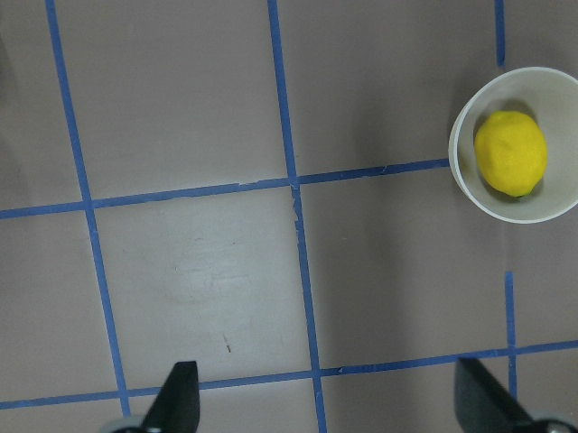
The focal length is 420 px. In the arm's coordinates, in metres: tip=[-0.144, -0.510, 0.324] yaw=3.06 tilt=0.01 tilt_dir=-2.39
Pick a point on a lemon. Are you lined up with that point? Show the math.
Lemon: at (510, 148)
Going straight down, the gripper lands at: (302, 237)
Offset right in the image ≈ 0.209 m
Offset up in the image ≈ 0.094 m
Image right, in the arm's axes = (cos(yaw), sin(yaw)) = (cos(3.06), sin(3.06)) = (-0.997, 0.082)
Image up, in the arm's axes = (-sin(yaw), cos(yaw)) = (-0.082, -0.997)
Move = offset right × image right + offset up × image up = 0.209 × (-0.997, 0.082) + 0.094 × (-0.082, -0.997) = (-0.216, -0.077) m
New position = tip + move = (-0.144, -0.510) + (-0.216, -0.077) = (-0.360, -0.587) m
Length of the move = √((-0.216)² + (-0.077)²) = 0.229 m
Lined up (within 0.02 m)? 0.229 ≥ 0.02, so no
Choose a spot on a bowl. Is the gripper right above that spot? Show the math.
Bowl: at (540, 92)
Going straight down, the gripper lands at: (302, 237)
Offset right in the image ≈ 0.252 m
Offset up in the image ≈ 0.153 m
Image right, in the arm's axes = (cos(yaw), sin(yaw)) = (cos(3.06), sin(3.06)) = (-0.997, 0.082)
Image up, in the arm's axes = (-sin(yaw), cos(yaw)) = (-0.082, -0.997)
Move = offset right × image right + offset up × image up = 0.252 × (-0.997, 0.082) + 0.153 × (-0.082, -0.997) = (-0.264, -0.132) m
New position = tip + move = (-0.144, -0.510) + (-0.264, -0.132) = (-0.408, -0.642) m
Length of the move = √((-0.264)² + (-0.132)²) = 0.295 m
Lined up (within 0.02 m)? 0.295 ≥ 0.02, so no
